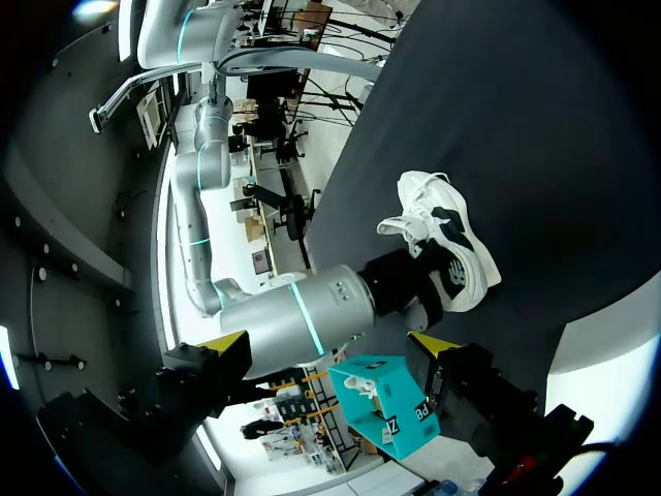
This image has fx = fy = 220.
**Is the point at (358, 252) further away from the camera than the point at (296, 204)?**
nope

**is the point at (435, 167) further away than 0.5 ft from cam**
yep

**What distance separates the point at (305, 391) from the camera (feet)? Answer in a sentence.**
The depth at the point at (305, 391) is 8.2 ft.

**Tell me: the point at (305, 172) or the point at (273, 415), which is nearer the camera? Answer in a sentence.**
Comparing the point at (305, 172) with the point at (273, 415), the nearer to the camera is the point at (273, 415).

**Estimate the distance between the camera and the point at (308, 129). Measure in feet. Answer in a sentence.**
From where the picture was taken, the point at (308, 129) is about 9.5 ft away.

**Not the pixel distance, the real one: how far is the point at (305, 172) from the point at (435, 167) (feet)? Answer in a sentence.**
The point at (435, 167) lies at a distance from the point at (305, 172) of about 10.6 ft.

**Next, the distance between the point at (296, 204) and the point at (308, 129). Measure in feet. Answer in a sentence.**
The 3D distance between the point at (296, 204) and the point at (308, 129) comes to 4.2 ft.

**In three-dimensional space, how far apart are the point at (305, 391) and the point at (358, 252) (feet)? Answer in a sentence.**
Between the point at (305, 391) and the point at (358, 252), the distance is 8.6 ft.

